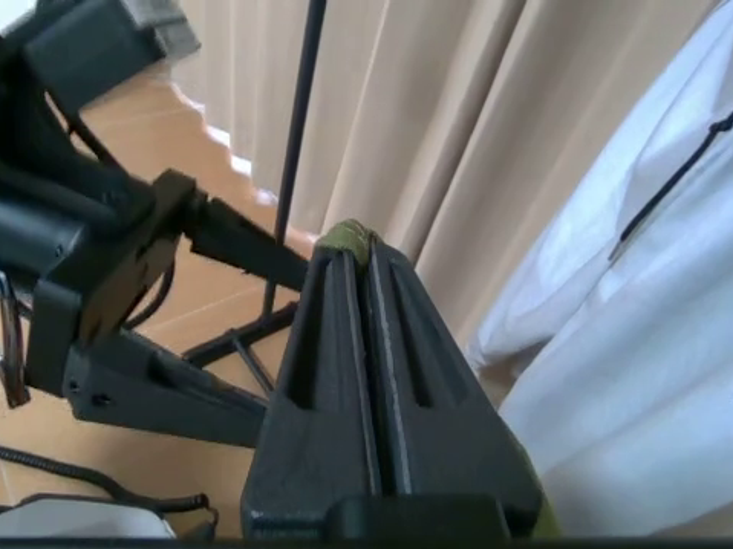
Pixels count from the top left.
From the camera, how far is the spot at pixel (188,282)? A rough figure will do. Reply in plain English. 1.07m.
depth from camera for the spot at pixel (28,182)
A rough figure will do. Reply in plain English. The camera is 0.21m from the spot at pixel (28,182).
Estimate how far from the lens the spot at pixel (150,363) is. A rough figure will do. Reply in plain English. It's roughly 0.23m from the lens.
